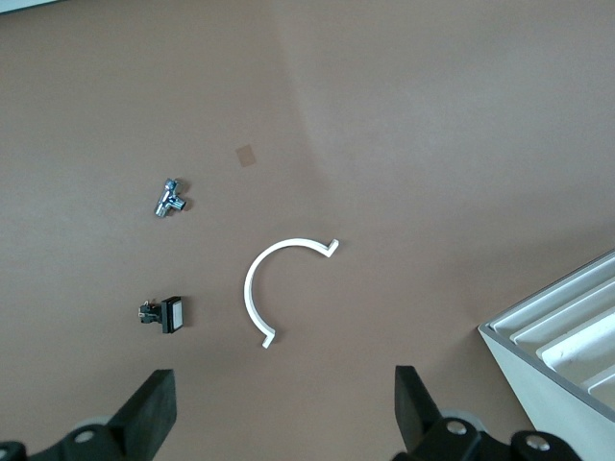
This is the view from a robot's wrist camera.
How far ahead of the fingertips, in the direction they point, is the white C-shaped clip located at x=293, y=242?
About 41.5 cm
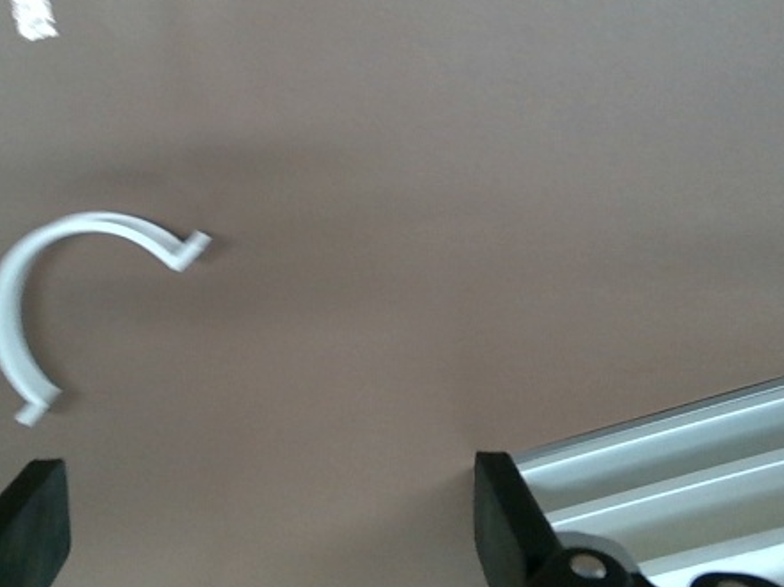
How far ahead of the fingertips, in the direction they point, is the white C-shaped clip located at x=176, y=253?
About 32.0 cm
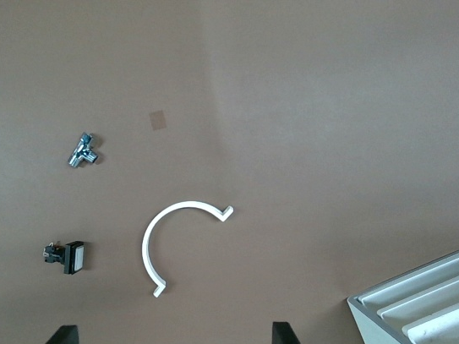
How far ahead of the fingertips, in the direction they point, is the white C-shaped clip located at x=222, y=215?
About 38.8 cm
